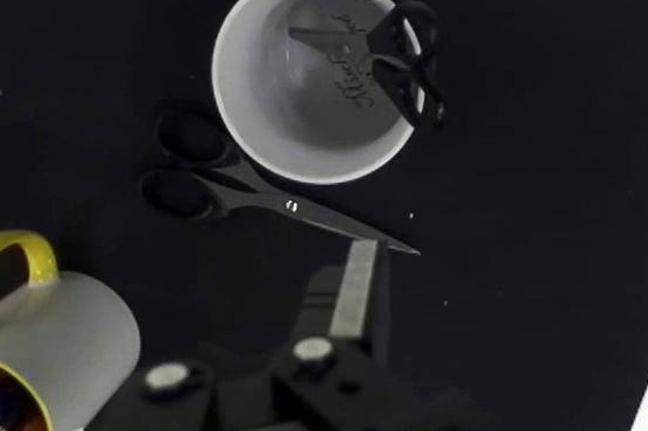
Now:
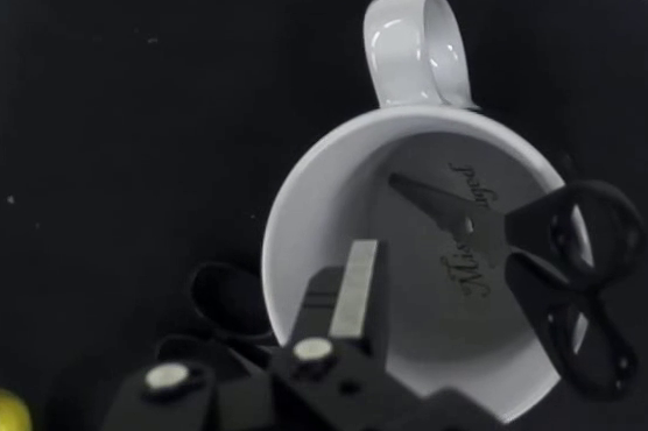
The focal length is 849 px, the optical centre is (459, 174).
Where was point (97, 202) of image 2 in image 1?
[68, 84]
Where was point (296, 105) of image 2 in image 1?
out of view
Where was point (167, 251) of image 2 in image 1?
[130, 112]
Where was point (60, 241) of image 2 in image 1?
[44, 118]
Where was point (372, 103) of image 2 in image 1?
out of view
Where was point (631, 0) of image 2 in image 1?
out of view
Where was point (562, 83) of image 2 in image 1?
out of view
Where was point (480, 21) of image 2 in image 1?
out of view
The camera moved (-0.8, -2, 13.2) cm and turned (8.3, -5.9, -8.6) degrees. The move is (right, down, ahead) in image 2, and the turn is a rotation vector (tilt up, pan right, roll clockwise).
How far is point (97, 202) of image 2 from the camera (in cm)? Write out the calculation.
Match in image 1: (68, 84)
Lens distortion: small
Without the rotation = (68, 84) rotated by (-8.3, 5.9, 8.6) degrees = (180, 160)
Shift in x = 180 - 97 = 83 px
Pixels from centre = 180 - 459 = -279 px
Depth = (focal length · move right - pixels from centre · move ahead) / shift = (849 · (-0.8) - (-279) · 13.2) / 83 = (-679.2 - (-3682.8)) / 83 = 3003.6 / 83 = 36.2 cm
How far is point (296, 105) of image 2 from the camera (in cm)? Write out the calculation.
Match in image 1: out of view, so can't triangulate
Estimated depth ≈ 33.6 cm
